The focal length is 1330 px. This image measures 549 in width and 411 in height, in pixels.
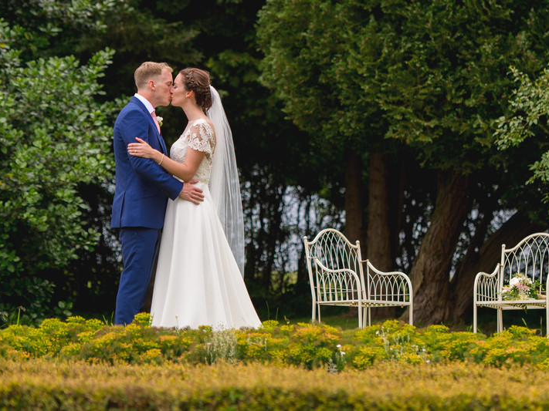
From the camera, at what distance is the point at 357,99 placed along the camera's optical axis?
17.4 m

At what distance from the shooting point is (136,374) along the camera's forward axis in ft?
19.7

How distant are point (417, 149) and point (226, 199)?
7.68m

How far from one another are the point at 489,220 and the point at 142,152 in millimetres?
13550

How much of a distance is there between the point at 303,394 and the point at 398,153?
1655cm

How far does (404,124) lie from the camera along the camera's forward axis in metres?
16.2

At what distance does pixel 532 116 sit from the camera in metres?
13.6

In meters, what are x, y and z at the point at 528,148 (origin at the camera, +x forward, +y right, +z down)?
(16.52, 3.16, -0.71)

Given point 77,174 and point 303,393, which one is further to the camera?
point 77,174

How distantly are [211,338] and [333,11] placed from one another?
10.2m

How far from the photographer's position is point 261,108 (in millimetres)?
21909

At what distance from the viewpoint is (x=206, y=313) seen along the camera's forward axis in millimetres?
9450

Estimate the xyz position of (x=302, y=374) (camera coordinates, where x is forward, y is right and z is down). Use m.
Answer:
(5.86, 0.12, 0.75)

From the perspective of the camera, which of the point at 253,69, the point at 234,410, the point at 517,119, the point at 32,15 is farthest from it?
the point at 253,69

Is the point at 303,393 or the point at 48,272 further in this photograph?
the point at 48,272

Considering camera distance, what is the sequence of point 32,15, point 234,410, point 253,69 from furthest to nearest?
point 253,69 → point 32,15 → point 234,410

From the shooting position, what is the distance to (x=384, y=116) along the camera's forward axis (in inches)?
650

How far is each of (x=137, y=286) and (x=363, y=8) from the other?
8601 mm

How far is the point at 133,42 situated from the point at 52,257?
4.51 meters

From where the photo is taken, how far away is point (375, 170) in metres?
20.4

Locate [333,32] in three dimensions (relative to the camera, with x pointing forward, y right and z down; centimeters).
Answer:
(1738, 78, -227)

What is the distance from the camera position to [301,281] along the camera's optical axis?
26.0 metres

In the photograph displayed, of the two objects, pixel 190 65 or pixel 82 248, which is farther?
pixel 82 248
